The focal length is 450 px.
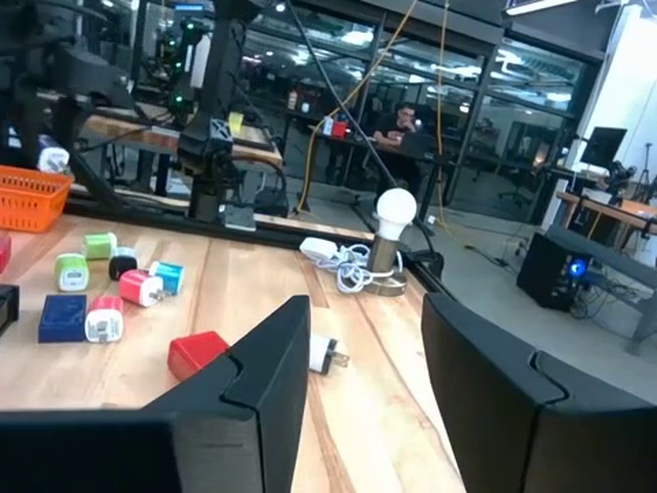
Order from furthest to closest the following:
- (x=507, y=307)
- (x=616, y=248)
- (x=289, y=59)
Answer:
(x=289, y=59) > (x=616, y=248) > (x=507, y=307)

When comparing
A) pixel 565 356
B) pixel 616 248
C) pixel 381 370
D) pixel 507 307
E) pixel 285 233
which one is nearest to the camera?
pixel 381 370

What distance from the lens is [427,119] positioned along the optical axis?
4090mm

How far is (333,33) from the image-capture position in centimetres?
393.1

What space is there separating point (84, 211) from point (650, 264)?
11.038 ft

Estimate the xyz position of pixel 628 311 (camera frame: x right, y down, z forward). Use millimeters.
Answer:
(2174, 470, 3167)

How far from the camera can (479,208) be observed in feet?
14.888

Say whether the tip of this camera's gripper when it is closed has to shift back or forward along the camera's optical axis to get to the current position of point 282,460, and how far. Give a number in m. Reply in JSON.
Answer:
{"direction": "back", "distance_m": 0.034}

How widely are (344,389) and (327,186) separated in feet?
12.921

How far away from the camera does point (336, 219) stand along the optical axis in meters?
3.730

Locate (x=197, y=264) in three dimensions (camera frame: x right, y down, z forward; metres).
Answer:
(-0.181, 0.026, 0.623)

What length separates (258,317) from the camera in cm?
51.9

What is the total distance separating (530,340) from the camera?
2491 mm

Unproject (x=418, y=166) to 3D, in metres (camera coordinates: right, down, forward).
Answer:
(0.826, -0.736, 4.105)

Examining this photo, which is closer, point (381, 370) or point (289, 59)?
point (381, 370)

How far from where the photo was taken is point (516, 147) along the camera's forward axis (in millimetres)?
4400

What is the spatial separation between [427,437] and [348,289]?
0.932 ft

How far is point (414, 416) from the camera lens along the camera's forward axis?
0.406m

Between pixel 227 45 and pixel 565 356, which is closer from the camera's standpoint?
pixel 227 45

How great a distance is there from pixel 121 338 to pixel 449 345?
15.88 inches

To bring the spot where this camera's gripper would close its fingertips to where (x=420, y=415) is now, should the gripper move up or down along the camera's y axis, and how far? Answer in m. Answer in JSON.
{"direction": "down", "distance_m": 0.137}

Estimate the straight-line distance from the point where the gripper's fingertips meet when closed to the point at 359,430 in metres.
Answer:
0.297

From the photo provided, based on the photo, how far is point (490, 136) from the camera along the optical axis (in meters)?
4.368

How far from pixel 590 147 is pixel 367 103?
6.195 ft

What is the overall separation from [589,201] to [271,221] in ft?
8.746

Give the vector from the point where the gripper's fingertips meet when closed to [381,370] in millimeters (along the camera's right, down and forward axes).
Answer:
(43, 111, 358)

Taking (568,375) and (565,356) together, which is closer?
(568,375)
